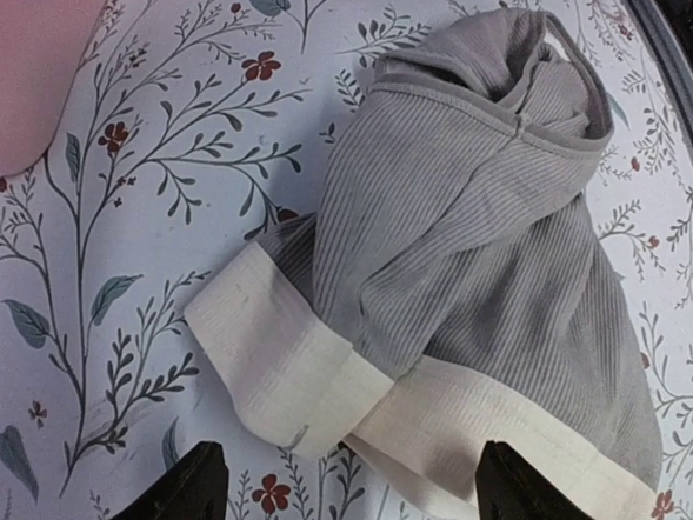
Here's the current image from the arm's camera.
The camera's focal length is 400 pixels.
What distance separates pixel (x=519, y=172) from pixel (x=324, y=260)? Answer in centimetres. Return JSON.
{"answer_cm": 7.7}
Which one's nearer, pixel (x=198, y=250) or pixel (x=347, y=166)? Return JSON.
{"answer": "pixel (x=347, y=166)"}
How far does the camera sit from pixel (x=112, y=2)? Answer in centimetres. Return JSON.
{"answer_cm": 17.9}
From the camera's point of view, is pixel (x=324, y=260) or pixel (x=131, y=358) farther away? Return JSON.
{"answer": "pixel (x=131, y=358)"}
